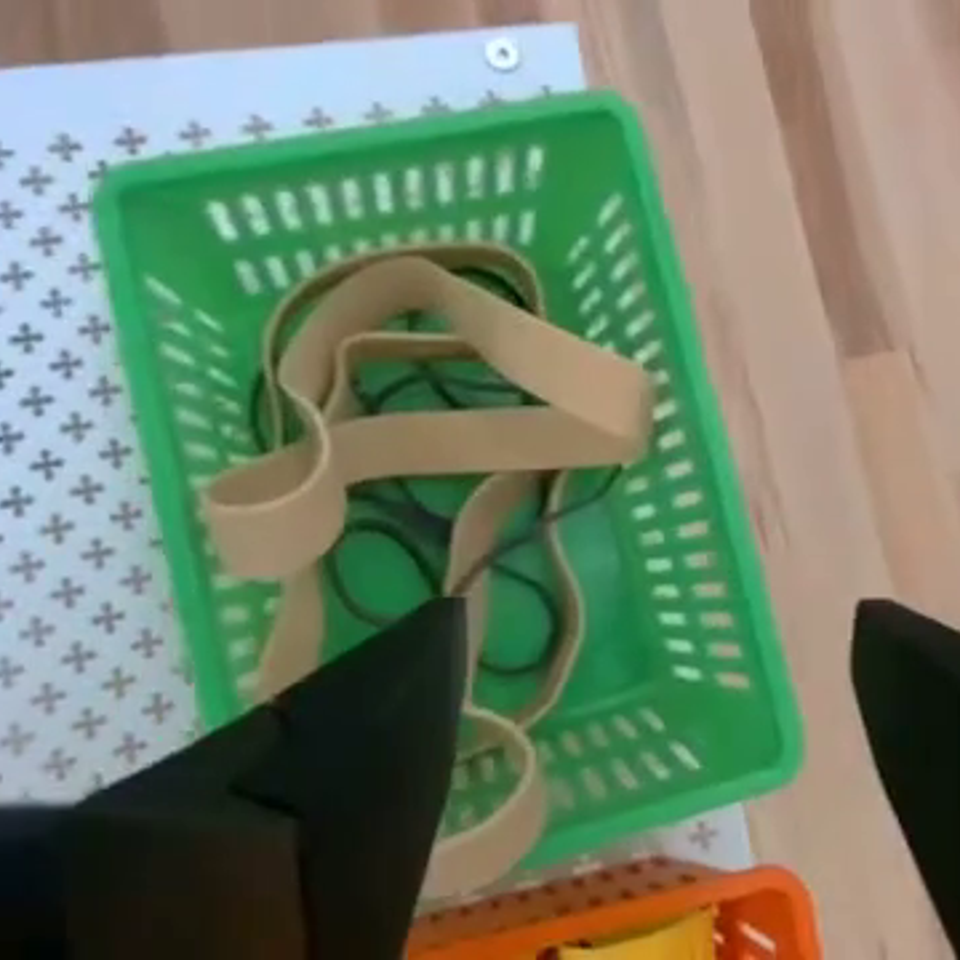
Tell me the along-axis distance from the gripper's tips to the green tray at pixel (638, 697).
The axial distance from the jaws to the green tray at pixel (638, 697) is 9.9 centimetres.
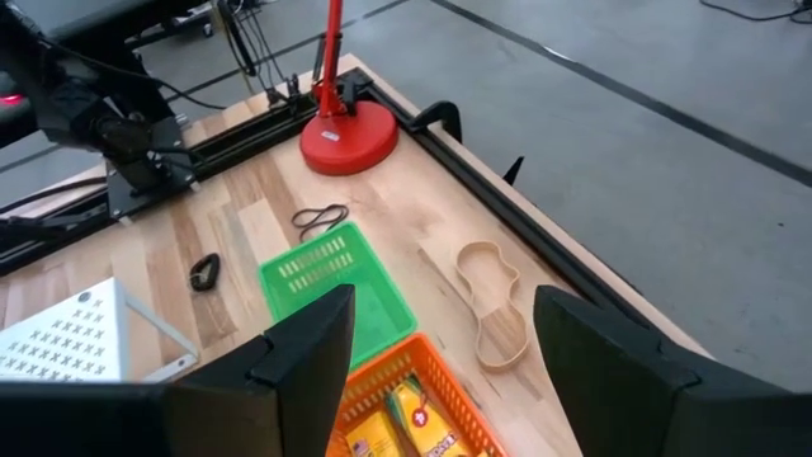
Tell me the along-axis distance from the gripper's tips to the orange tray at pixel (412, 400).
The axial distance from the jaws to the orange tray at pixel (412, 400) is 18.1 centimetres.
